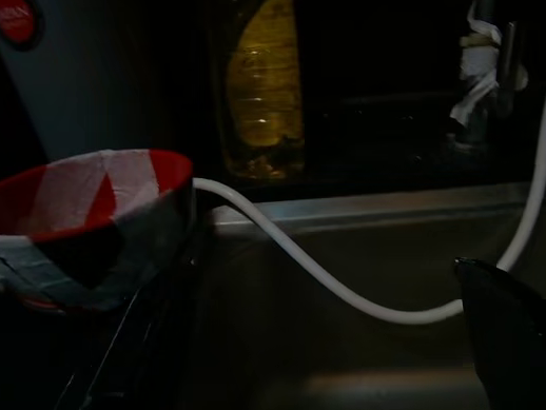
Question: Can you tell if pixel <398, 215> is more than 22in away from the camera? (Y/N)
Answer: N.

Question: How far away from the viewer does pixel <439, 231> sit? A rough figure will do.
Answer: About 39cm.

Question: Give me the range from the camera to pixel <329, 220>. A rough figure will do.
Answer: About 39cm.

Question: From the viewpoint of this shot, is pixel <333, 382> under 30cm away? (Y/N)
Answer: N.

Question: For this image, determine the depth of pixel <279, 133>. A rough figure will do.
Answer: About 42cm.

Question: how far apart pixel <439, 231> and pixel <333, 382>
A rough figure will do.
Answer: About 19cm.

